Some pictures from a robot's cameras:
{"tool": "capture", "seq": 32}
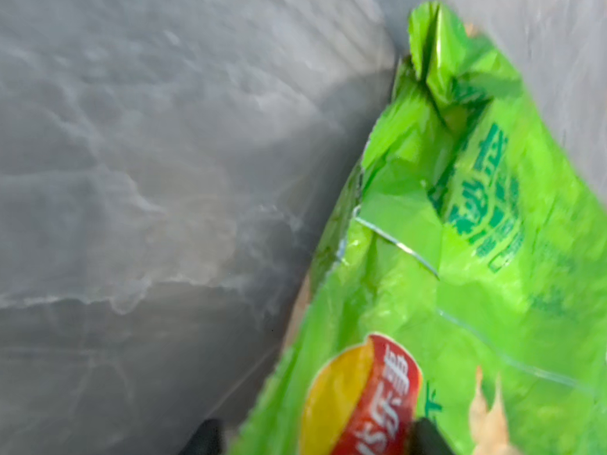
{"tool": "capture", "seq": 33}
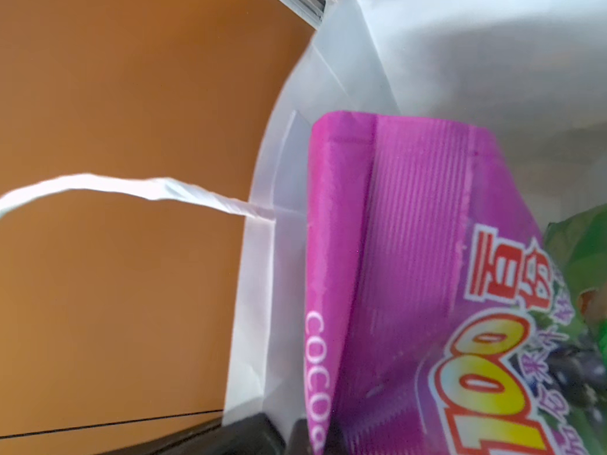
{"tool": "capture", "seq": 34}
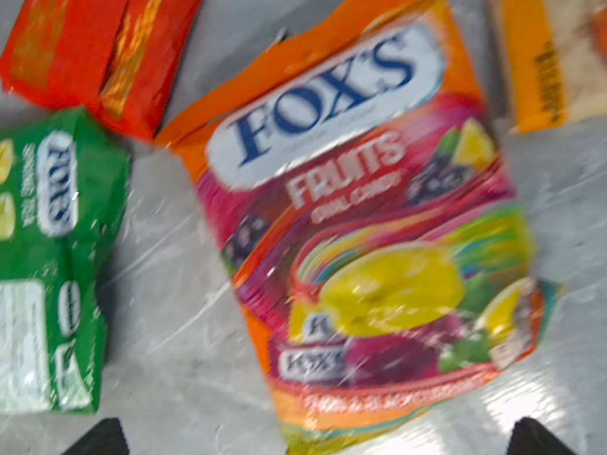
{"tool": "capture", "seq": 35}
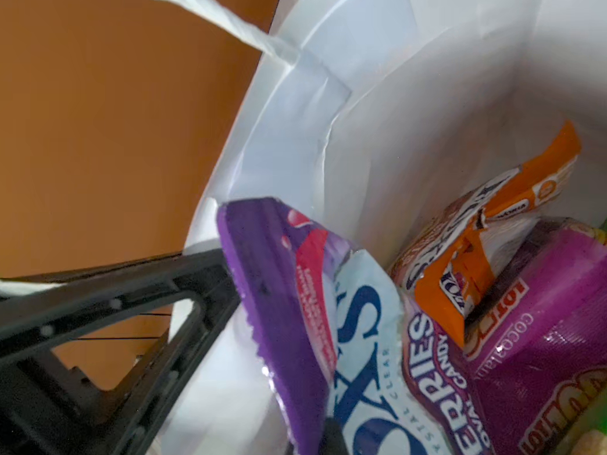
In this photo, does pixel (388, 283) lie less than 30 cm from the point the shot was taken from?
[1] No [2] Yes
2
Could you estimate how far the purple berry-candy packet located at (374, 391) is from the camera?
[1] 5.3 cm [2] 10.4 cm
2
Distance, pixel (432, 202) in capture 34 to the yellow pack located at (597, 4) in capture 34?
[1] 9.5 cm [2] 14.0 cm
1
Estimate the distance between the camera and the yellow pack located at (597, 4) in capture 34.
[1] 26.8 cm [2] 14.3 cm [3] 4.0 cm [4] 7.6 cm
2
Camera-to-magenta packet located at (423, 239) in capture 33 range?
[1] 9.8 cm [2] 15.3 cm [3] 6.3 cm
1
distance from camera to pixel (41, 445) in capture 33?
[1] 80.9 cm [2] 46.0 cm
2
